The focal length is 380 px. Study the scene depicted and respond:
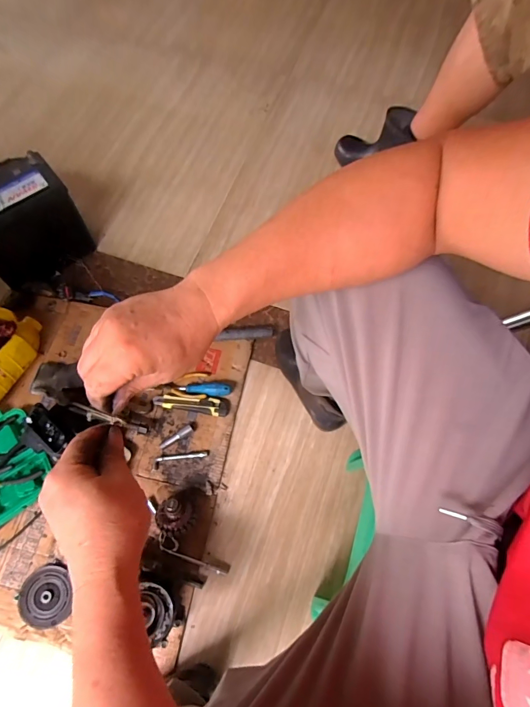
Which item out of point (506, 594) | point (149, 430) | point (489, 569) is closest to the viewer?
point (506, 594)

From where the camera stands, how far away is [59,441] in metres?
0.698

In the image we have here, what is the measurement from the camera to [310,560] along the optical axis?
699 mm

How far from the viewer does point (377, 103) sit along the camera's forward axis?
130.6 cm

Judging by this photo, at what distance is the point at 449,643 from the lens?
301 millimetres

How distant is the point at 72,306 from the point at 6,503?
1.552 ft

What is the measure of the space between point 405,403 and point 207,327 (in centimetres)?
22.1

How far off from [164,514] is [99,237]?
74.9cm

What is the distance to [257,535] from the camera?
2.367 ft

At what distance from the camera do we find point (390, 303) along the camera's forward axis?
39.5 cm

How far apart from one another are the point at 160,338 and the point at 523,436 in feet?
1.174

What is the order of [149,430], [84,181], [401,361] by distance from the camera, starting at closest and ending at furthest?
[401,361]
[149,430]
[84,181]

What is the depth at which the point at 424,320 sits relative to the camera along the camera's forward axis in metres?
0.400

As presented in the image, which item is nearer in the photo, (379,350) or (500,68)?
(379,350)

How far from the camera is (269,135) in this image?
121.1 cm

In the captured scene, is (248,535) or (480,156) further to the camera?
(248,535)

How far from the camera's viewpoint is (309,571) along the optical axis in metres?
0.691

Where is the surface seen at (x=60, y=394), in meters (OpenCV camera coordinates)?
(-0.427, 0.088, 0.758)

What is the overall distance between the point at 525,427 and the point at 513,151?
0.248 metres

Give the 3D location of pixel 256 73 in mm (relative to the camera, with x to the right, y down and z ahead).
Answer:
(-39, -884, 1360)

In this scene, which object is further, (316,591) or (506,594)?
(316,591)

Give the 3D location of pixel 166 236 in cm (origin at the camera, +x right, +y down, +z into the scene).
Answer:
(-26.3, -29.9, 103.1)
